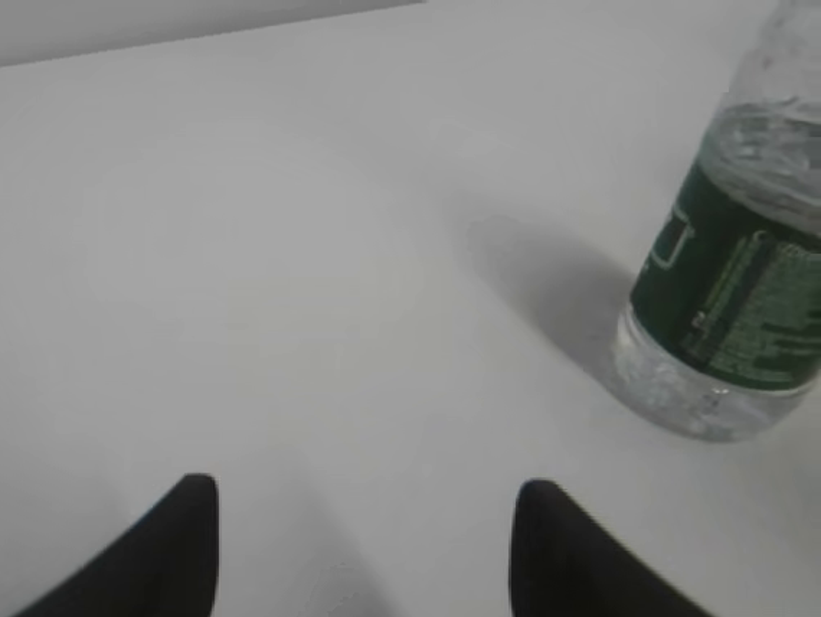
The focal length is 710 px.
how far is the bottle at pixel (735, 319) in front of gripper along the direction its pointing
roughly 8.0 centimeters
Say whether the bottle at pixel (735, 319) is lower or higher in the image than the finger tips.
higher
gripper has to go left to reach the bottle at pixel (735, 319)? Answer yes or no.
no
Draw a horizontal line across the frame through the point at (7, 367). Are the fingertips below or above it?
below
